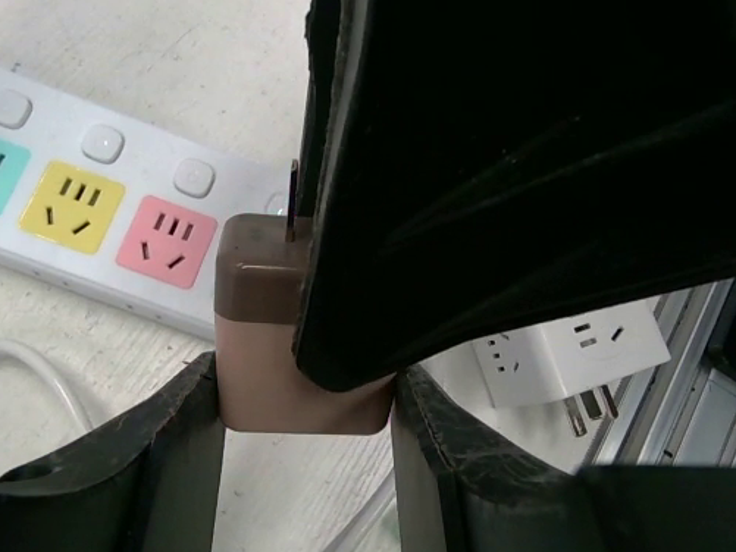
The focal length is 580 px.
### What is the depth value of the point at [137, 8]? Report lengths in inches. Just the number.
11.8

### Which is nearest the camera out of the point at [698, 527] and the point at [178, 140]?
point at [698, 527]

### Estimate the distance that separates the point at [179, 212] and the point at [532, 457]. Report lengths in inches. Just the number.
7.8

